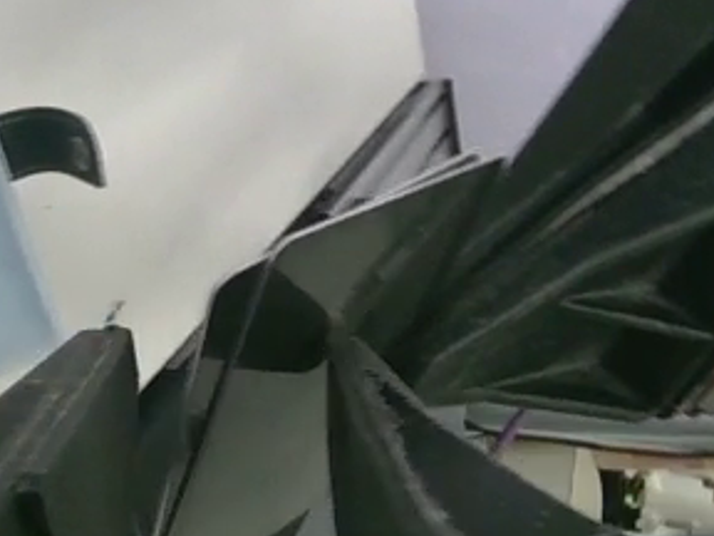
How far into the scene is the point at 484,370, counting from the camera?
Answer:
Approximately 0.190m.
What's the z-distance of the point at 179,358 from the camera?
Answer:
Approximately 0.419m.
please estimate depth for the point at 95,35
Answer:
Approximately 0.356m.
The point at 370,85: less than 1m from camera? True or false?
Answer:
True.
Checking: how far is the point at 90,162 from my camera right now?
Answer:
Approximately 0.282m.
